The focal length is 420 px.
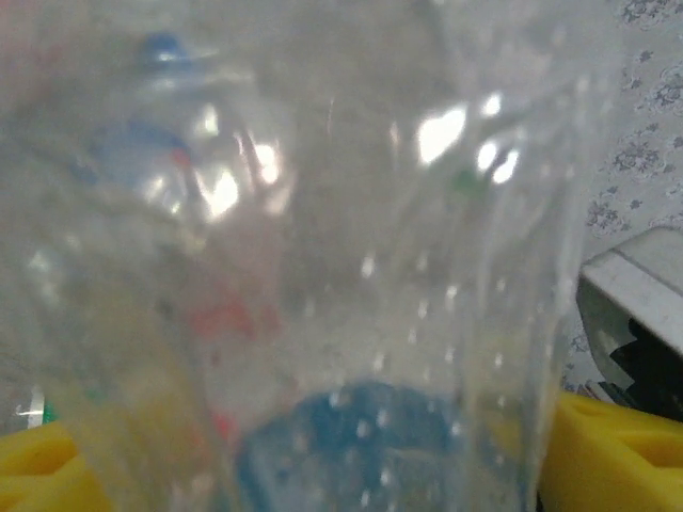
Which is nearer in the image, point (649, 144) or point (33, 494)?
point (33, 494)

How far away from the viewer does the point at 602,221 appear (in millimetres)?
573

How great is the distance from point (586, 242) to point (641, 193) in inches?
3.61

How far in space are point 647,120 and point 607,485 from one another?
608 millimetres

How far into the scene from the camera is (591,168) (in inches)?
22.55

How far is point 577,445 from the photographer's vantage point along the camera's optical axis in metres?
0.073

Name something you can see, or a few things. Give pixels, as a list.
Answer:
- clear bottle (352,268)

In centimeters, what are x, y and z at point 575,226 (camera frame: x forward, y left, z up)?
(59.4, -32.7, 4.3)

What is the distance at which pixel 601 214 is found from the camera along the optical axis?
0.573 metres

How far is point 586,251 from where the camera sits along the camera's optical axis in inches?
23.26

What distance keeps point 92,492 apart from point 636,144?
0.652m

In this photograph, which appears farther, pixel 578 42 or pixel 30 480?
pixel 578 42

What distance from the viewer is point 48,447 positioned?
0.229 ft

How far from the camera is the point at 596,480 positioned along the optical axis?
68 mm

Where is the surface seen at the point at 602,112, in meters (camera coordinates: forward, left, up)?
(0.555, -0.343, 0.193)

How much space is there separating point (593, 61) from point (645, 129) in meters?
0.112

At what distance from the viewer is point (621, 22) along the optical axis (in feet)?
1.729

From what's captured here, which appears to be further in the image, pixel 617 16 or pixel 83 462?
pixel 617 16
